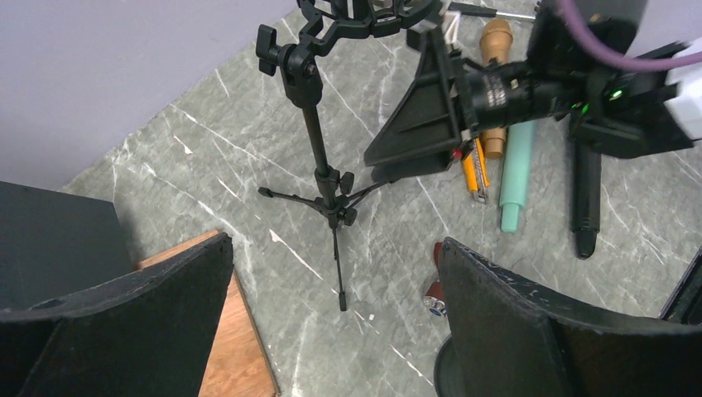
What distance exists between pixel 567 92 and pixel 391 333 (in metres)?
0.315

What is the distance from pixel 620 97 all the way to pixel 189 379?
346mm

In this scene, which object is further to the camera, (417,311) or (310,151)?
(310,151)

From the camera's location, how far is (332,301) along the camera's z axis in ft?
1.464

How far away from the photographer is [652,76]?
272 millimetres

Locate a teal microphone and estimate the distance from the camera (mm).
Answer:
[514,174], 474 mm

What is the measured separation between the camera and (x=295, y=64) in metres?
0.195

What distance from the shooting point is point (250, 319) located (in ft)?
1.416

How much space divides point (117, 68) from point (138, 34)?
0.053 metres

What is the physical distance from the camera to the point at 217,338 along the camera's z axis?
0.421 meters

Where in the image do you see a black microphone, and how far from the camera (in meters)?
(583, 193), 0.461 meters

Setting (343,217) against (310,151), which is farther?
(310,151)

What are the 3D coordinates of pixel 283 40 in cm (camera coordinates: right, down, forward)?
(-11.3, -27.3, 60.5)

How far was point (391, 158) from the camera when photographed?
30.1cm

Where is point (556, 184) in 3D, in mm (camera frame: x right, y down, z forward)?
(289, -23, 496)

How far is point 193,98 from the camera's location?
565mm

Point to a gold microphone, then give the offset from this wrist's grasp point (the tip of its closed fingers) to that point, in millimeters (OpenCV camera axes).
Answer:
[497,42], offset (230, -259, 391)

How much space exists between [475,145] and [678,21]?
36.9cm

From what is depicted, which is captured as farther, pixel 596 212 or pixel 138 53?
pixel 138 53

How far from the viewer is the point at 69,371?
6.3 centimetres
